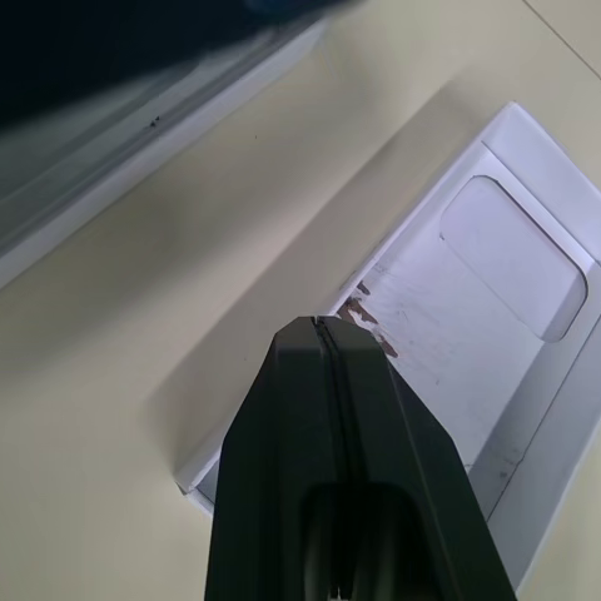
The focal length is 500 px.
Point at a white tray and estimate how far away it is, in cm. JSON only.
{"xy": [508, 299], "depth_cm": 19.0}
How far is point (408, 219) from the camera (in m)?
0.171
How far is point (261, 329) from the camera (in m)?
0.160
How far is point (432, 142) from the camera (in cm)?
19.5
